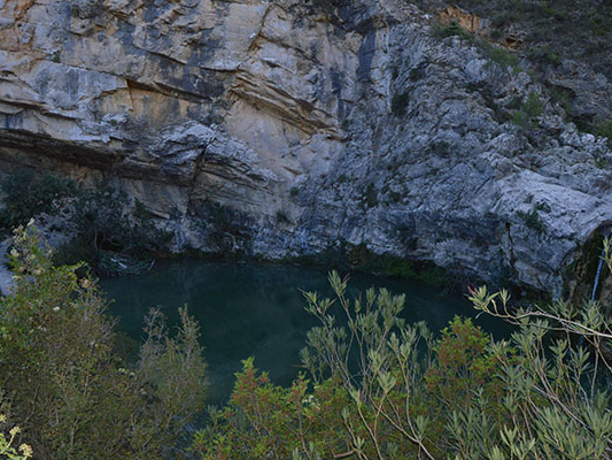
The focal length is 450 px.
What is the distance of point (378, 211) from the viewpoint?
66.9 ft

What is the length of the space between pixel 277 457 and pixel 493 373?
6.88 ft

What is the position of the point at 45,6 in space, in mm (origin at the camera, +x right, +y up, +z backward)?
(-10992, 9426, -19374)

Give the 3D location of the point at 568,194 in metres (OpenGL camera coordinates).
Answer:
(8.43, 1.12, -14.42)

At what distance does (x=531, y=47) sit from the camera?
69.8 ft

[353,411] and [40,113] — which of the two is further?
[40,113]

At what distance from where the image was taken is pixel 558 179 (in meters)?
15.5

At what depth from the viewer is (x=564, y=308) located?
10.7 ft

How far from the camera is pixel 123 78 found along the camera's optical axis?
20326 millimetres

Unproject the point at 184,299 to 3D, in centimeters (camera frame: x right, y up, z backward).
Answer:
(-454, -260, -1708)

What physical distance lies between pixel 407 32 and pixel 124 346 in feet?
61.9

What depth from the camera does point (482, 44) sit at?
1993 centimetres

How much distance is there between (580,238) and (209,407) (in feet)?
41.7

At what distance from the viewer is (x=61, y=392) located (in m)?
4.20

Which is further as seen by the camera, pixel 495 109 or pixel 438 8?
pixel 438 8

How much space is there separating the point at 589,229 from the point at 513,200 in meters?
2.65

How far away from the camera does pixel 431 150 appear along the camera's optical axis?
19.2 metres

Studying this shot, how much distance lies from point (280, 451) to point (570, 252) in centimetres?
1297

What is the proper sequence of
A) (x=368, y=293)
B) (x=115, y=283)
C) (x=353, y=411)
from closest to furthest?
(x=353, y=411) → (x=368, y=293) → (x=115, y=283)

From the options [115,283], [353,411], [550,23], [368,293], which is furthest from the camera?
[550,23]

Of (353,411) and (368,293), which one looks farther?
(368,293)

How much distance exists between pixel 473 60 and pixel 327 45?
7078 mm

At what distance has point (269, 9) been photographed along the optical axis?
2152 cm
